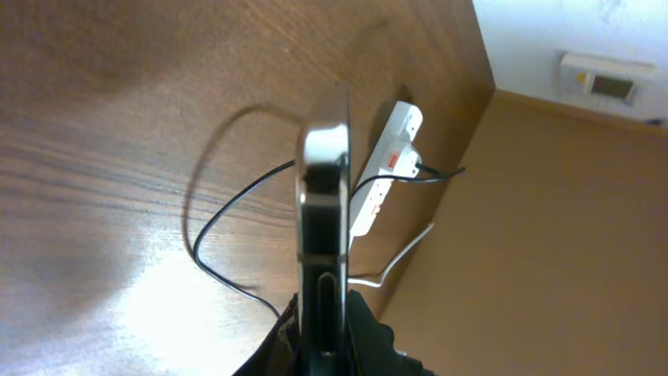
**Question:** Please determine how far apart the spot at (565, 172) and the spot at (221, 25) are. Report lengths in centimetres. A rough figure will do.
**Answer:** Close to 74 centimetres.

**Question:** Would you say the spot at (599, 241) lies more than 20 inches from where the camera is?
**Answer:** yes

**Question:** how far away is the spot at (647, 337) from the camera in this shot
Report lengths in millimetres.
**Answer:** Maybe 594 millimetres.

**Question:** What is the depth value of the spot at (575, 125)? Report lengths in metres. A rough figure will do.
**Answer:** I'd estimate 0.72 metres.

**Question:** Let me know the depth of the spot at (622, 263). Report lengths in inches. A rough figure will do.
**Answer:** About 25 inches.

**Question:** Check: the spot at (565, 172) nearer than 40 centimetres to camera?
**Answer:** no

